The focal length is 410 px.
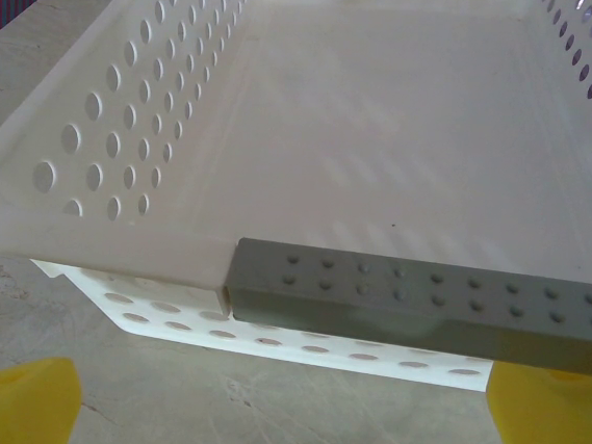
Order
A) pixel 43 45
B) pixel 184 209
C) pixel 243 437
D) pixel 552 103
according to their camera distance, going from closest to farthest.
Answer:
pixel 243 437
pixel 184 209
pixel 552 103
pixel 43 45

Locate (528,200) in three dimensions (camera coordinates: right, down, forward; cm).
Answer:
(10.6, -1.0, 18.9)

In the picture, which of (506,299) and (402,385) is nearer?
(506,299)

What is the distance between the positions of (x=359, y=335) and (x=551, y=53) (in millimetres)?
254

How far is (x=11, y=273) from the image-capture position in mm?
164

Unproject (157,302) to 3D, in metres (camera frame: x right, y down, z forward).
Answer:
(-0.037, 0.021, 0.107)

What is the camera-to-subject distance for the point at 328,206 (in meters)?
0.186

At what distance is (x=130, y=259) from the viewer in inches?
2.97

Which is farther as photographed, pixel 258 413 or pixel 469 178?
pixel 469 178

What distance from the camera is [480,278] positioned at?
0.075 m

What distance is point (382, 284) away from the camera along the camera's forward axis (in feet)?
0.237

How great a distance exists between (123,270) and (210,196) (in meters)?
0.115

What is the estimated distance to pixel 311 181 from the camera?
0.638 feet

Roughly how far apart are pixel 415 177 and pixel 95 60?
14.3cm

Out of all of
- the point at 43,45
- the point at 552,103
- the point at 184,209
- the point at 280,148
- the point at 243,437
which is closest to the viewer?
the point at 243,437

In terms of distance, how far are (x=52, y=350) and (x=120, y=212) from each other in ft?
0.189

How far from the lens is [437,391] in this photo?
0.458 feet

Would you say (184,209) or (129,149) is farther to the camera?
(184,209)

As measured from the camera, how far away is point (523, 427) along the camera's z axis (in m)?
0.083

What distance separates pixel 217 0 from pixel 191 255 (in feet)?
0.647

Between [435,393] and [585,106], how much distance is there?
0.553ft

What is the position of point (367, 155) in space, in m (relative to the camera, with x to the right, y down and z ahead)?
(0.036, -0.033, 0.206)

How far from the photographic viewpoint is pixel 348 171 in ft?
0.654
